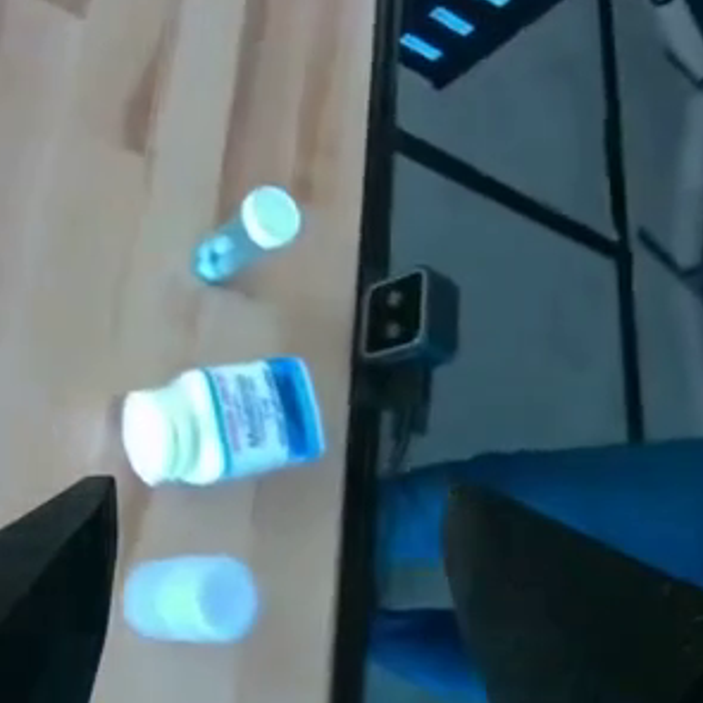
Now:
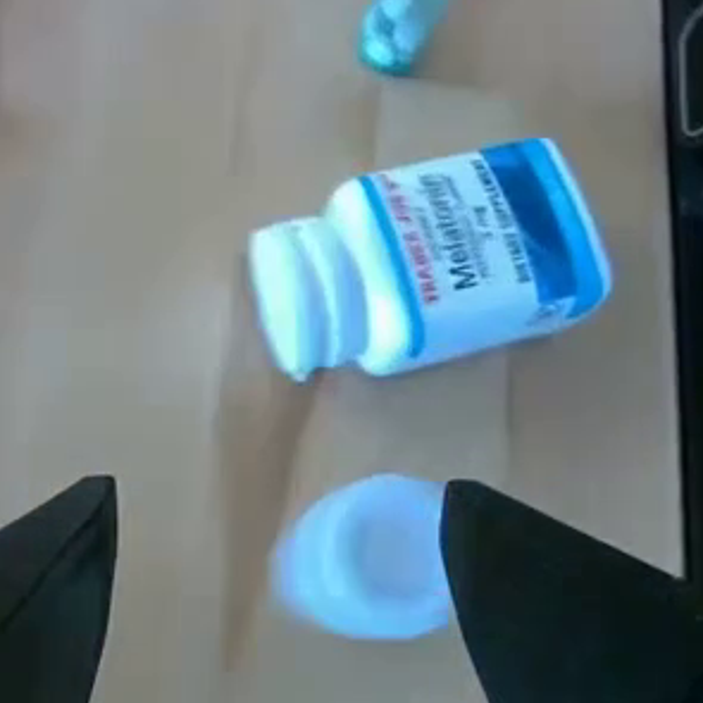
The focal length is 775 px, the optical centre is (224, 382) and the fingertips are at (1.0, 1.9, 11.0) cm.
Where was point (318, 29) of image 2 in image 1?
[168, 245]
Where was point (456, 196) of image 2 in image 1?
[254, 390]
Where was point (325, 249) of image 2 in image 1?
[181, 412]
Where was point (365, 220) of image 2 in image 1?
[205, 398]
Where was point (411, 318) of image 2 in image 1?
[225, 458]
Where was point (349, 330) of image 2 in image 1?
[188, 459]
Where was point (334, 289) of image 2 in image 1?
[184, 436]
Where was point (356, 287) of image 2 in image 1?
[195, 436]
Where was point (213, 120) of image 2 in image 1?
[100, 297]
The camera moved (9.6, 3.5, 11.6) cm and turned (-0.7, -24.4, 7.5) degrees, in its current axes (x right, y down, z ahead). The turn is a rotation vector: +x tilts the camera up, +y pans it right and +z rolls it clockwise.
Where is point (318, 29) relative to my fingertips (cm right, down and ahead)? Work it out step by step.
Same point in image 1: (168, 245)
Lens distortion: small
With the camera's turn undone = (168, 245) rotated by (0.7, 24.4, -7.5) degrees = (489, 213)
Disparity in y = 213 - 29 = 184 px
Pixels from centre = 213 - 382 = -169 px
Depth = (focal length · move down - pixels from centre · move ahead) / disparity = (775 · 3.5 - (-169) · 11.6) / 184 = (2712.5 - (-1960.4)) / 184 = 4672.9 / 184 = 25.4 cm
Right of the camera = (x - centre x) · depth / focal length = (318 - 224) · 25.4 / 775 = 3.1 cm
Down from the camera = (y - centre y) · depth / focal length = (29 - 382) · 25.4 / 775 = -11.6 cm
Offset = (right, down, depth) - fingertips = (3.1, -11.6, 25.4) - (1.0, 1.9, 11.0) = (2.1, -13.5, 14.4) cm
Would closing now pinch that exact spot? no
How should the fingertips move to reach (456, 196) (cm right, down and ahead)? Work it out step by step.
Same point in image 1: (254, 390)
Lens distortion: small
With the camera's turn undone = (254, 390) rotated by (0.7, 24.4, -7.5) degrees = (612, 353)
Disparity in y = 353 - 196 = 157 px
Pixels from centre = 353 - 382 = -29 px
Depth = (focal length · move down - pixels from centre · move ahead) / disparity = (775 · 3.5 - (-29) · 11.6) / 157 = (2712.5 - (-336.4)) / 157 = 3048.9 / 157 = 19.4 cm
Right of the camera = (x - centre x) · depth / focal length = (456 - 224) · 19.4 / 775 = 5.8 cm
Down from the camera = (y - centre y) · depth / focal length = (196 - 382) · 19.4 / 775 = -4.7 cm
Offset = (right, down, depth) - fingertips = (5.8, -4.7, 19.4) - (1.0, 1.9, 11.0) = (4.8, -6.6, 8.4) cm
Would closing now pinch that exact spot? no
